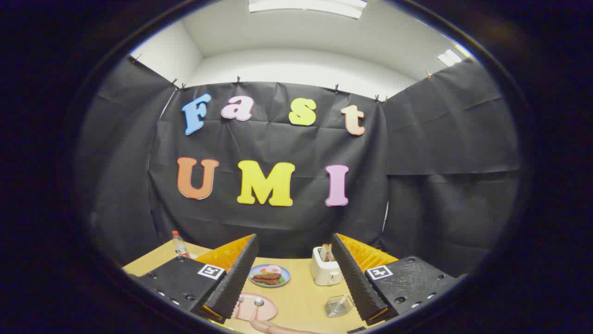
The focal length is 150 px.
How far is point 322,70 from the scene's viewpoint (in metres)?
1.101

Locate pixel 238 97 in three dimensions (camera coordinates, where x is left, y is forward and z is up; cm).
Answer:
(47.1, 93.7, 63.8)

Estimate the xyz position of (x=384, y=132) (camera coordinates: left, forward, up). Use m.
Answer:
(-0.676, 1.028, 0.353)

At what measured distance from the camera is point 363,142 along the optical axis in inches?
40.16

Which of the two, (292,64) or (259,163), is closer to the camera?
(259,163)

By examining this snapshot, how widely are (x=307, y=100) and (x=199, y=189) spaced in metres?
1.075

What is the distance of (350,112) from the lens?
1059mm

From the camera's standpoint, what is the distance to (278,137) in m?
0.955

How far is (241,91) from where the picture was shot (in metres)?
0.952

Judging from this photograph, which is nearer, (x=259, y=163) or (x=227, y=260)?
(x=227, y=260)

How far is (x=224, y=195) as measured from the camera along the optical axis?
2.756 feet

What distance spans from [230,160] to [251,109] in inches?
17.58

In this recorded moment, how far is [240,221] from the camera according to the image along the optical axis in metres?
0.837

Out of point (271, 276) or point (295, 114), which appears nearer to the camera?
point (271, 276)

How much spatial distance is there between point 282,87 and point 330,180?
0.903m

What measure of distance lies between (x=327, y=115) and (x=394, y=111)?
55.5cm

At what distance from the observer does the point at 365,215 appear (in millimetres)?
965
